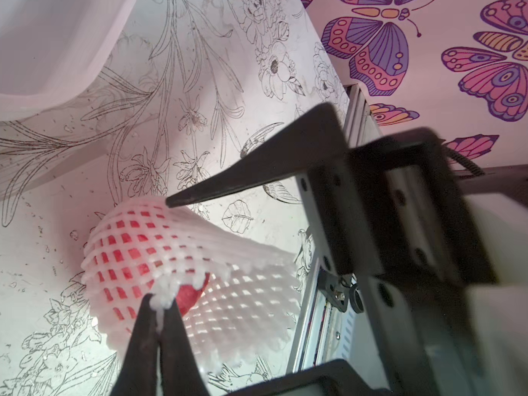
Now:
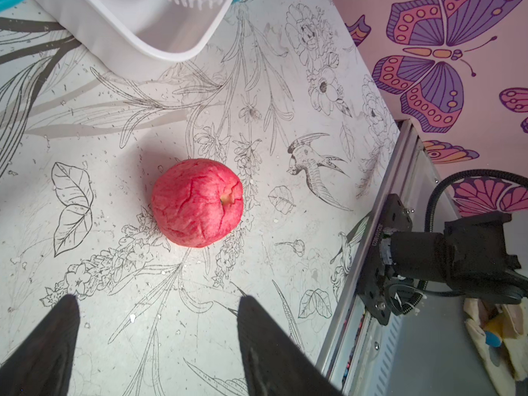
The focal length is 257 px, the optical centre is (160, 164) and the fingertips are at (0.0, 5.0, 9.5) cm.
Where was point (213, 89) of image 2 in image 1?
[142, 100]
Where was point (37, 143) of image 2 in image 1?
out of view
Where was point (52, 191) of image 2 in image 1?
out of view
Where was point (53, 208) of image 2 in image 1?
out of view
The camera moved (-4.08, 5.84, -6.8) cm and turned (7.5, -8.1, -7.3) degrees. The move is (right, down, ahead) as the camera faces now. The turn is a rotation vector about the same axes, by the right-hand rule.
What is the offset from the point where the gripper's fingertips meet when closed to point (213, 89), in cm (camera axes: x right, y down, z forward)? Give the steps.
Same point in image 1: (142, 100)
Lens distortion: small
With the camera's turn undone = (142, 100) rotated by (-7.5, 8.1, 7.3) degrees = (184, 135)
Shift in y = 135 - 89 = 46 px
Pixels from centre = 135 - 164 = -29 px
Depth = (focal length * move down - pixels from centre * move ahead) / shift = (257 * 5.84 - (-29) * (-6.8)) / 46 = (1500.88 - 197.2) / 46 = 1303.68 / 46 = 28.3 cm
Right of the camera ~ 5.9 cm
Down from the camera ~ -7.8 cm
Offset = (right, down, depth) - fingertips = (5.9, -7.8, 28.3) - (0.0, 5.0, 9.5) = (5.9, -12.8, 18.8) cm
Is that point where the fingertips would close? no
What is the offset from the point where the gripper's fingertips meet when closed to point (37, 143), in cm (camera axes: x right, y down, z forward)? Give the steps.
Same point in image 1: out of view, so can't triangulate
Estimated depth ~ 19.7 cm
Right of the camera = (x - centre x) * depth / focal length = (37 - 160) * 19.7 / 257 = -9.4 cm
Down from the camera = (y - centre y) * depth / focal length = (143 - 164) * 19.7 / 257 = -1.6 cm
Offset = (right, down, depth) - fingertips = (-9.4, -1.6, 19.7) - (0.0, 5.0, 9.5) = (-9.4, -6.6, 10.2) cm
Is that point where the fingertips would close? no
